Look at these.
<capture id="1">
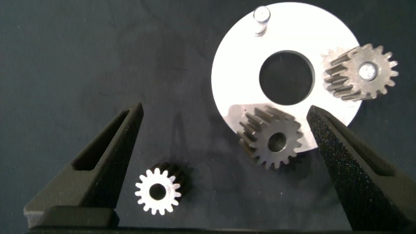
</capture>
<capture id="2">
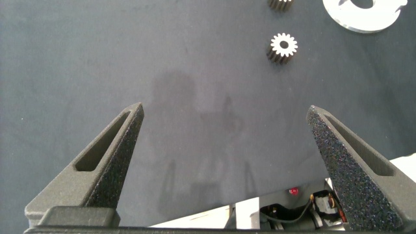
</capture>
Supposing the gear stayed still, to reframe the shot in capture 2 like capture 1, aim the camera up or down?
up
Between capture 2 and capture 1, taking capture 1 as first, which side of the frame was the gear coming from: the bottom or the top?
the bottom
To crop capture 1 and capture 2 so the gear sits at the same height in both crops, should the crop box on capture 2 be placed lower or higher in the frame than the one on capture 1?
higher
